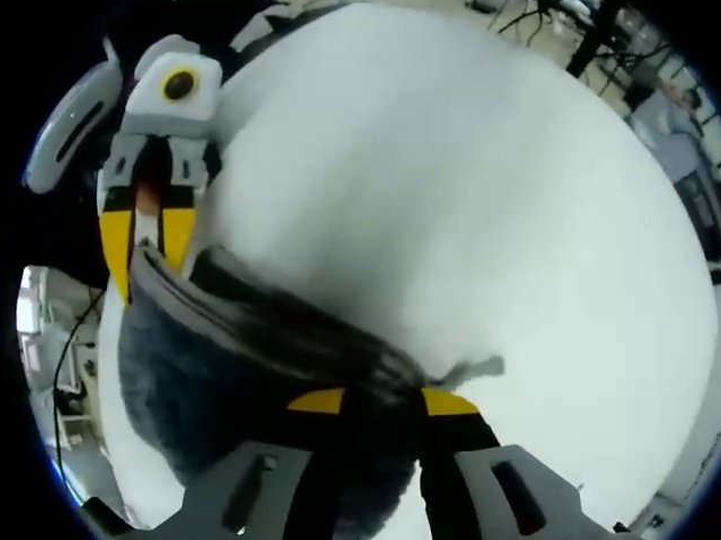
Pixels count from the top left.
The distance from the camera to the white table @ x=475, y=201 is 15 centimetres.
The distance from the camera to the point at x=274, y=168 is 17 centimetres.
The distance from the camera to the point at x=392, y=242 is 15 centimetres.
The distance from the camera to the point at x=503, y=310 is 13 centimetres.
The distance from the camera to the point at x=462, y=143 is 16 centimetres.
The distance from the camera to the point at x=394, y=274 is 15 centimetres.
